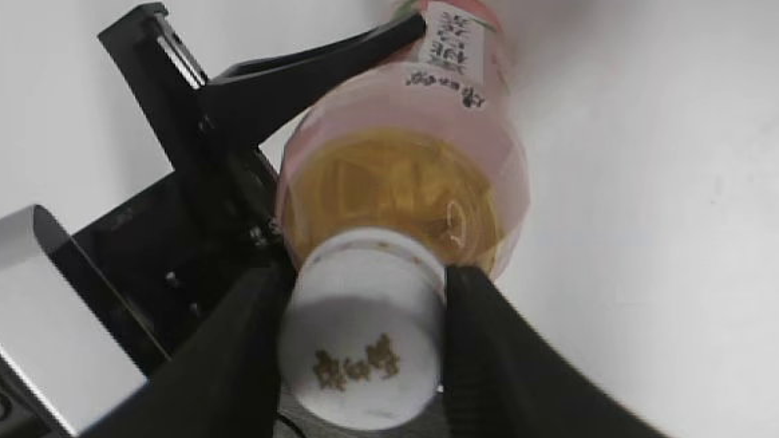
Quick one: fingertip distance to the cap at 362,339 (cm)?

roughly 1.1 centimeters

